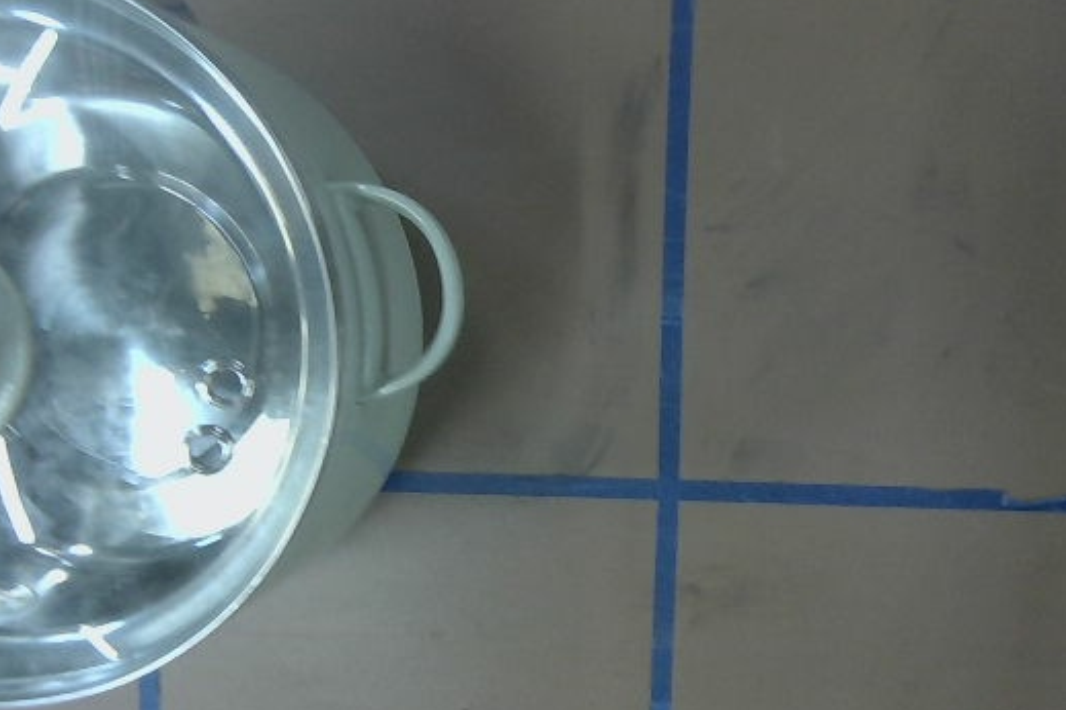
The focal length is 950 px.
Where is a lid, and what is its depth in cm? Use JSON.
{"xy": [130, 317], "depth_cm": 33.3}
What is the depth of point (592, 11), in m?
0.417
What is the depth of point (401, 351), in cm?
35.4
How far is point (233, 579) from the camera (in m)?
0.309
